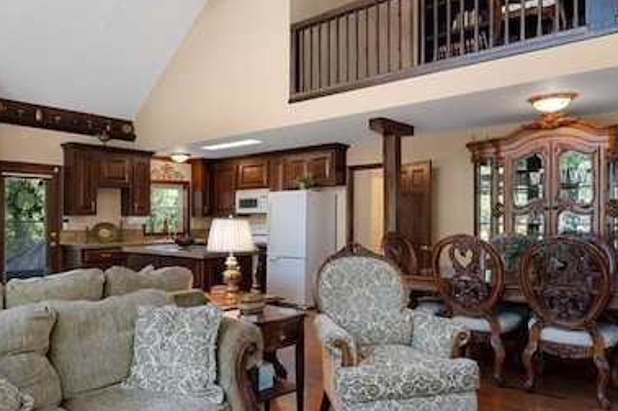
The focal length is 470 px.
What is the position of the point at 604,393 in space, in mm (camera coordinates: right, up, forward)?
(1923, -1244, 3250)

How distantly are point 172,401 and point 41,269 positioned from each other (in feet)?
16.9

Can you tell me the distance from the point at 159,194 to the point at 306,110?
3.74 meters

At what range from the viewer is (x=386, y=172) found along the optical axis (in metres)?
5.08

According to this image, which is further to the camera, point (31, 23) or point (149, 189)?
point (149, 189)

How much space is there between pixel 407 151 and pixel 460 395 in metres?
3.95

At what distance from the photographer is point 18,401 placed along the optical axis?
5.70 ft

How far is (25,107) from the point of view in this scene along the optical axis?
5.97 m

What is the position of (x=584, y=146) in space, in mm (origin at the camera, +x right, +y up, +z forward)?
(2528, 534, 4671)

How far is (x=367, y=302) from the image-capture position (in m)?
3.07

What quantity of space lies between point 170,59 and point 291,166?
224cm

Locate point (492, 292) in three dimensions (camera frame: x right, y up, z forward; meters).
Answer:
(1.33, -0.64, 3.59)

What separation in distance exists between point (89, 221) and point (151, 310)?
5.08 meters

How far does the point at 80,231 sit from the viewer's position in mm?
6598

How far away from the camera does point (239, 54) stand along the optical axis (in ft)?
18.3

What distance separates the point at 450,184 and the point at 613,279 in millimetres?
2711

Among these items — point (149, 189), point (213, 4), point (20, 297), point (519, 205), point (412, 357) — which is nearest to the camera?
point (20, 297)

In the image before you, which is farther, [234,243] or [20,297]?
[234,243]

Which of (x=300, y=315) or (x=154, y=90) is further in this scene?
(x=154, y=90)

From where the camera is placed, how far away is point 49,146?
6.26 m

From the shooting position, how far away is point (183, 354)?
7.02 ft

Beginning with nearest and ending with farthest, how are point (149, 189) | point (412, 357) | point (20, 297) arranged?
point (20, 297)
point (412, 357)
point (149, 189)

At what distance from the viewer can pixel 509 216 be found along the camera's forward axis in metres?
5.01
